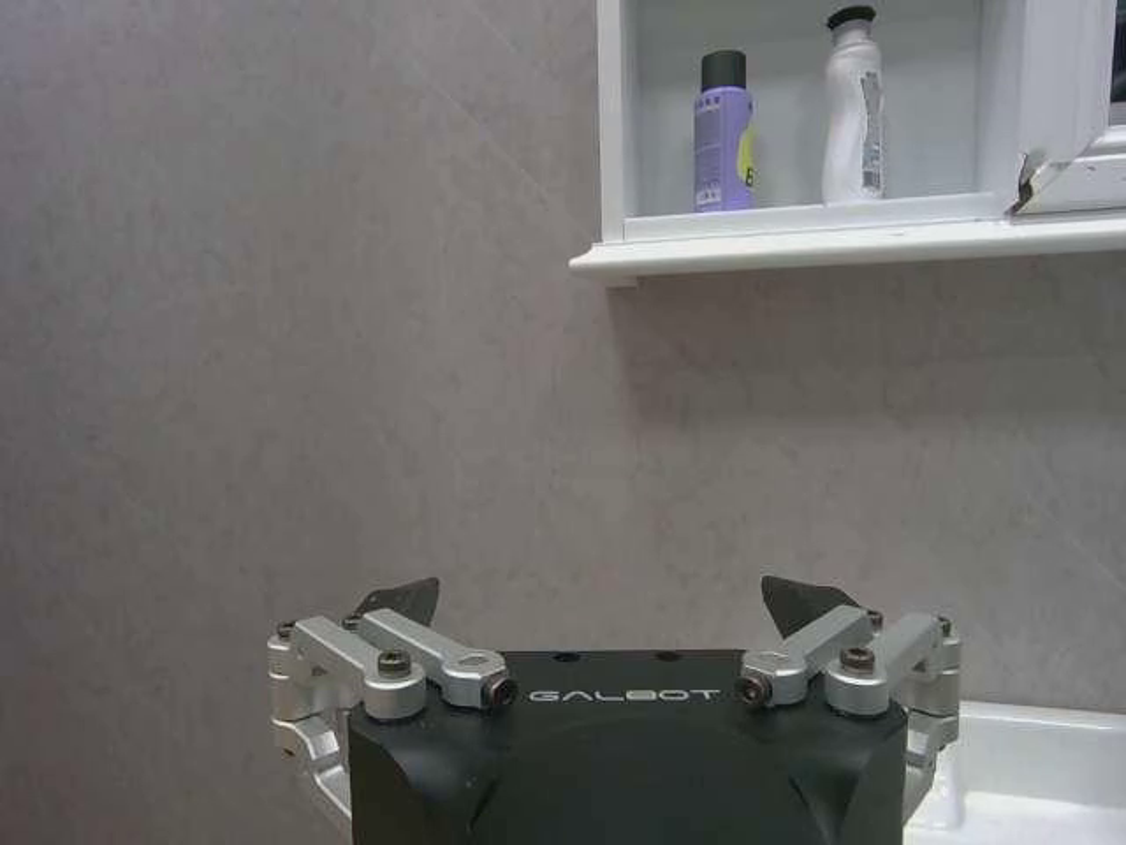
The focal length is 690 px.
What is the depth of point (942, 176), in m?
0.49
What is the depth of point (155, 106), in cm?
61.8
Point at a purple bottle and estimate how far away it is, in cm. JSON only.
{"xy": [725, 159], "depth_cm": 45.0}
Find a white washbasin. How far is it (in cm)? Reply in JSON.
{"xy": [1033, 775], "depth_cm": 55.6}
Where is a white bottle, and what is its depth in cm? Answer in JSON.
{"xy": [850, 176], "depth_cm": 43.3}
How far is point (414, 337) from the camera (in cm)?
60.2
